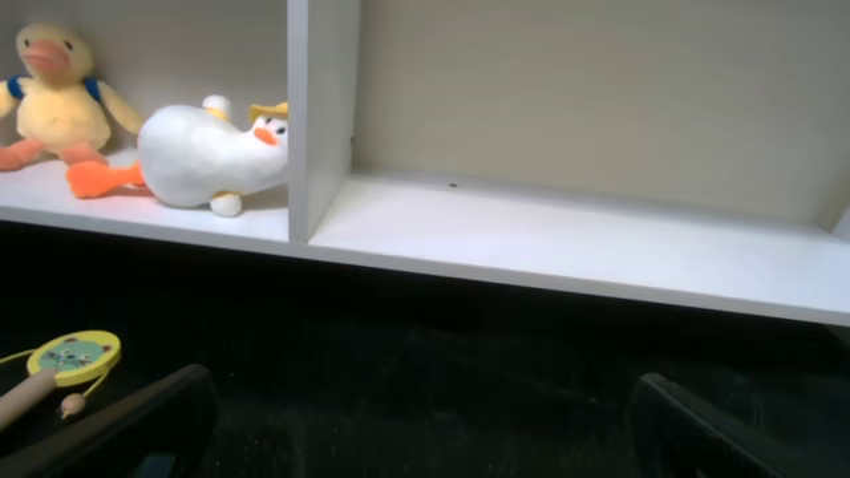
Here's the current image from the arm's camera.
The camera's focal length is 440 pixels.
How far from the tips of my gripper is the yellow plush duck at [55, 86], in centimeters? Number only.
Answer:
44.8
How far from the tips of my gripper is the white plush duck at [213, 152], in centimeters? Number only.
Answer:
28.7
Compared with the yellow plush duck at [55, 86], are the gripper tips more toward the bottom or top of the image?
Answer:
bottom
